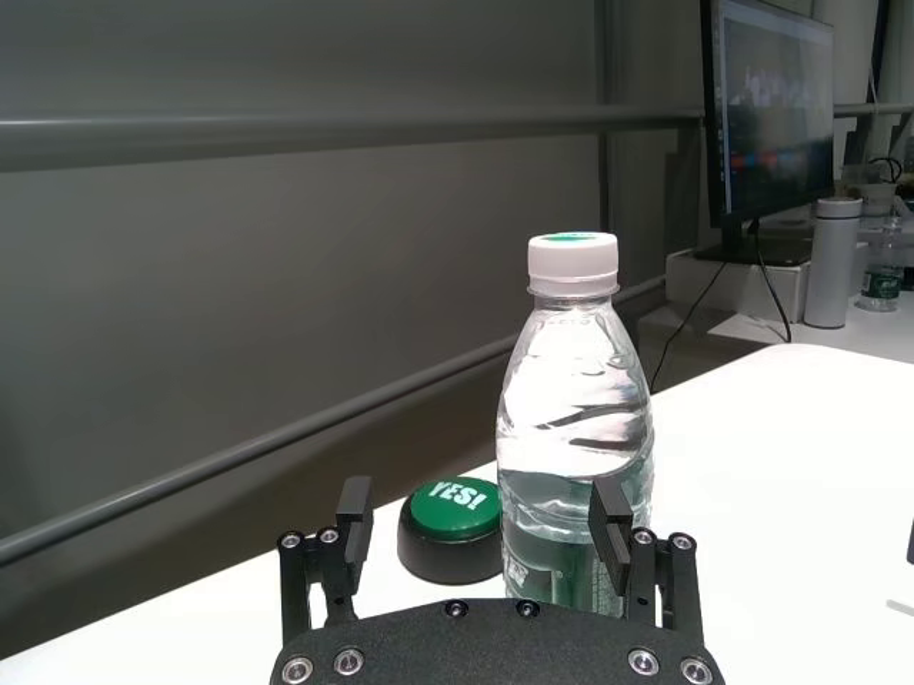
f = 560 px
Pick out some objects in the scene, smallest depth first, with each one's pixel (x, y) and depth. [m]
1. clear plastic water bottle: [574, 407], 0.188 m
2. green button: [457, 508], 0.364 m
3. white thermos bottle: [837, 224], 0.921 m
4. black computer monitor: [769, 83], 0.969 m
5. clear plastic water bottle: [884, 271], 1.029 m
6. white box: [741, 288], 1.073 m

